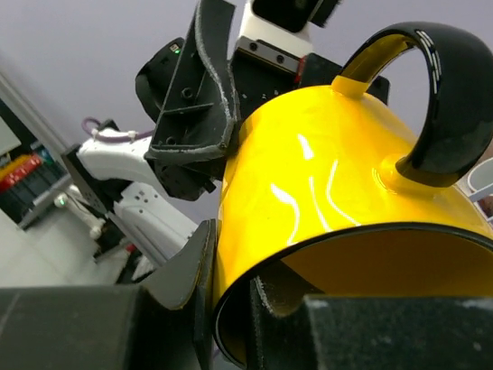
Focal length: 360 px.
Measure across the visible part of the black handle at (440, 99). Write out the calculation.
Real size ≈ 3.9 cm
Opposite edges: (407, 21), (470, 168)
Size in the image = √((470 − 407)² + (168 − 21)²) = 160 px
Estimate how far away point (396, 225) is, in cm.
8.3
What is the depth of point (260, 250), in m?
0.091
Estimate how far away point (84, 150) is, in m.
0.498
